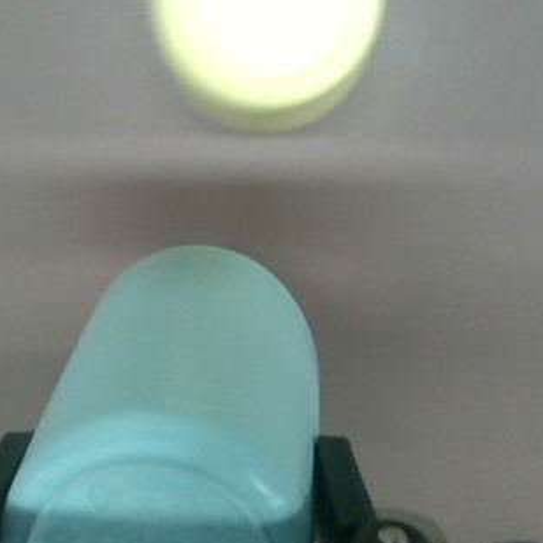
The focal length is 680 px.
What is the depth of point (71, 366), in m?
0.15
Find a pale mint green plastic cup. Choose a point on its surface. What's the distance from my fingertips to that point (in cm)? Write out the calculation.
Where the fingertips would meet: at (181, 468), depth ≈ 16.4 cm
Pale mint green plastic cup: at (157, 517), depth ≈ 11.6 cm
Forward = object depth − fingertip depth = 11.6 − 16.4 = -4.8 cm
Right of the fingertips ≈ -0.1 cm
Down from the fingertips ≈ -0.9 cm
Distance = √(forward² + right² + down²) = √((-4.8)² + (-0.1)² + (-0.9)²) = 4.9 cm
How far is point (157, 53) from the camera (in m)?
0.25
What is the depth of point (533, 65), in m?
0.24
